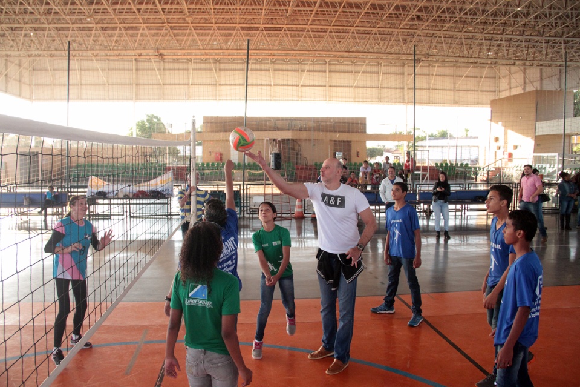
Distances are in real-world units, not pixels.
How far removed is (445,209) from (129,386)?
849 cm

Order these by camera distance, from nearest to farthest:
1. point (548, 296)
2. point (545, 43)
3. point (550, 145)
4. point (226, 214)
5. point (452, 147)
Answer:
1. point (226, 214)
2. point (548, 296)
3. point (545, 43)
4. point (550, 145)
5. point (452, 147)

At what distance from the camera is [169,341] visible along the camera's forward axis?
249 centimetres

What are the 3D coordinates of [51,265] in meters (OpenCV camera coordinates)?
(-4.42, 1.33, 7.82)

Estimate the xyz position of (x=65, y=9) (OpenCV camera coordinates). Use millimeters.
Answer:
(-10939, -8933, 20595)

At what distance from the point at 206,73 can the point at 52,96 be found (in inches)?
440

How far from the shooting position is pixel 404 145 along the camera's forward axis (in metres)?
32.5

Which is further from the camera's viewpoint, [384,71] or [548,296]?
[384,71]

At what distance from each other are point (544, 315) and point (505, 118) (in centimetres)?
3098

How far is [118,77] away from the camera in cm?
3144

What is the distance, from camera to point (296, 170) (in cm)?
2112

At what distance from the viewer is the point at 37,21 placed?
23.8 m

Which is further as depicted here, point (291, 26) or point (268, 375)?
point (291, 26)

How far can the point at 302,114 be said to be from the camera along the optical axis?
3268 centimetres

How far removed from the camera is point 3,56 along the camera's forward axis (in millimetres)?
26995

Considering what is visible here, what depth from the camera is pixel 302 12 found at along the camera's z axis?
74.5 ft

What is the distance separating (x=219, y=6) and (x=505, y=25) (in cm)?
1605

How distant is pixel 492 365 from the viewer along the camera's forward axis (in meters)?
4.03

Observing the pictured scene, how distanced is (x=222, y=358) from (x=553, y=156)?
94.2 feet

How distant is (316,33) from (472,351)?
22027 millimetres

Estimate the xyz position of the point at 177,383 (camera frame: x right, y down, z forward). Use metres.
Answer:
(-0.99, 1.67, 3.71)

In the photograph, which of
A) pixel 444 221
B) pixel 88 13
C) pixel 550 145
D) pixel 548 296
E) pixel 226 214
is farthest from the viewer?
pixel 550 145

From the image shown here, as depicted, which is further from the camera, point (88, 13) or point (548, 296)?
point (88, 13)
